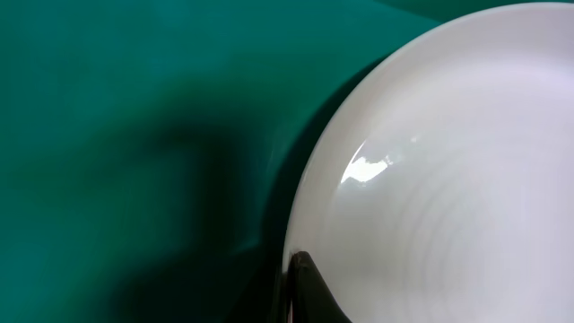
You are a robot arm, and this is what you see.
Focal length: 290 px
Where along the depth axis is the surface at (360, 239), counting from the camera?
Roughly 10.2 centimetres
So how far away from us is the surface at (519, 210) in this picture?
Roughly 11.1 centimetres
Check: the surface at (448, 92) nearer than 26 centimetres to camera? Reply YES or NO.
YES
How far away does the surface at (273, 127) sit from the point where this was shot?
Roughly 10.4 centimetres
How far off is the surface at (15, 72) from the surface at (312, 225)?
Roughly 10.6 centimetres
